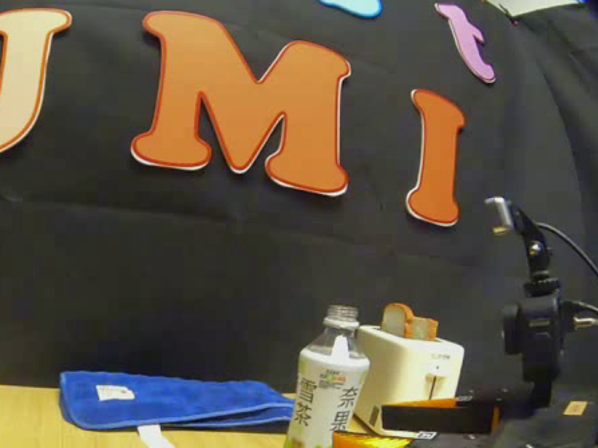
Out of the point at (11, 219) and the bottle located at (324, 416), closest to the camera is the bottle located at (324, 416).
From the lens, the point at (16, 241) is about 19 in away.
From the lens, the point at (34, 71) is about 19 in away.
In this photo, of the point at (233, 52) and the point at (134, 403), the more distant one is the point at (233, 52).
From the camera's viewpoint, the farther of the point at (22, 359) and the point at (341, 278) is the point at (341, 278).
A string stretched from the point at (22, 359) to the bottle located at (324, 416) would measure 18 in.
